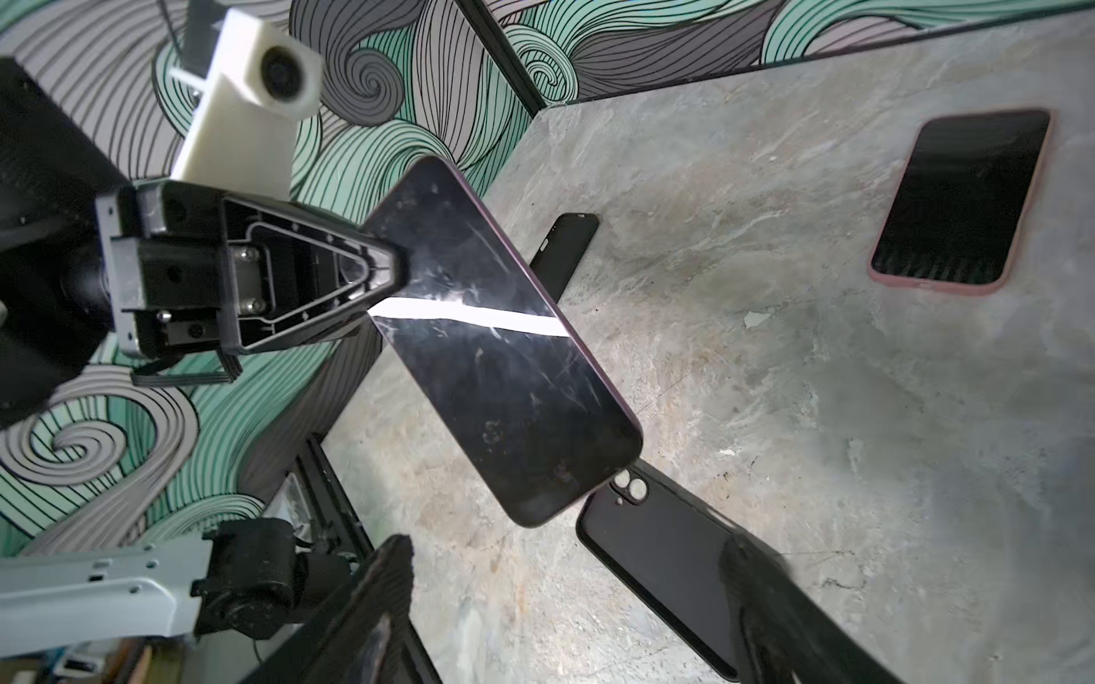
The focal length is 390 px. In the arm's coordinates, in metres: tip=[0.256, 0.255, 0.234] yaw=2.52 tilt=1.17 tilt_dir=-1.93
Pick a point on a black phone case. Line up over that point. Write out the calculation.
Black phone case: at (659, 540)
Where the gripper would land: (744, 604)
Offset right in the picture ≈ -0.051 m
Offset up in the picture ≈ 0.041 m
Picture right, in the arm's axes = (cos(yaw), sin(yaw)) = (cos(2.52), sin(2.52)) = (-0.813, 0.582)
Picture up, in the arm's axes = (-sin(yaw), cos(yaw)) = (-0.582, -0.813)
Move = offset right · picture right + offset up · picture up = -0.051 · (-0.813, 0.582) + 0.041 · (-0.582, -0.813) = (0.018, -0.063) m
Goal = tip + move = (0.256, 0.255) + (0.018, -0.063) = (0.274, 0.192) m
Length of the move = √(0.018² + (-0.063)²) = 0.066 m
Lined up before the move (within 0.02 m)? 0.066 ≥ 0.02, so no
